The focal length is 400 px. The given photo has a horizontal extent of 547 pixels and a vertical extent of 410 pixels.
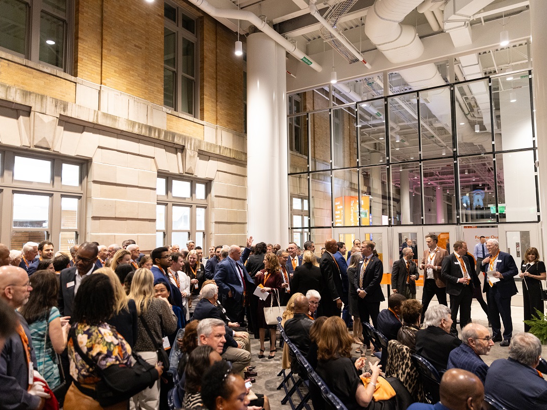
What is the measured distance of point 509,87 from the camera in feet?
40.9

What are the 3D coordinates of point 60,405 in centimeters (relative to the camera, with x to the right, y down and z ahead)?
(-177, 167, 334)

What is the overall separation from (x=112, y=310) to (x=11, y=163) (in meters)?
7.30

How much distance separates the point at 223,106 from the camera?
13.9m

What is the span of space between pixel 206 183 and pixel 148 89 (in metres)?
3.53

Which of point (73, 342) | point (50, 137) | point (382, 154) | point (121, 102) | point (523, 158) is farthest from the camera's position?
point (382, 154)

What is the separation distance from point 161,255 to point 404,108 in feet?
40.6

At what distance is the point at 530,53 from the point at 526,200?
4.96 metres

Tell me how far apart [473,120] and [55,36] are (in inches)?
487

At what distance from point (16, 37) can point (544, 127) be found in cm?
1090

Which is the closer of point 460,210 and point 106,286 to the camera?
point 106,286

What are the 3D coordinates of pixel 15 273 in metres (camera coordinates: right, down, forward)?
(-1.47, 0.39, 2.29)

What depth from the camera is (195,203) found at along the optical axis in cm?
1282

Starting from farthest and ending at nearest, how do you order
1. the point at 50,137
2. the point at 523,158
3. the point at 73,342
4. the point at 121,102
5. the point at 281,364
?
the point at 523,158 > the point at 121,102 > the point at 50,137 > the point at 281,364 > the point at 73,342

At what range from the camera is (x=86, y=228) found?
9391mm

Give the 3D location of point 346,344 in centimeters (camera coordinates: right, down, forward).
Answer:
(57, 108, 313)

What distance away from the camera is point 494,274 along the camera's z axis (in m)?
7.01

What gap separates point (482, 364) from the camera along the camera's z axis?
3159mm

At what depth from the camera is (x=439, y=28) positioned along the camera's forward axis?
13.4 m

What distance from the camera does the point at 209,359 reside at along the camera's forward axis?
2.64 metres

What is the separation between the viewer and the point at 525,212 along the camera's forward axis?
11920mm

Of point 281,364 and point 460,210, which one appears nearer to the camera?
point 281,364

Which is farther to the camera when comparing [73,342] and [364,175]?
[364,175]
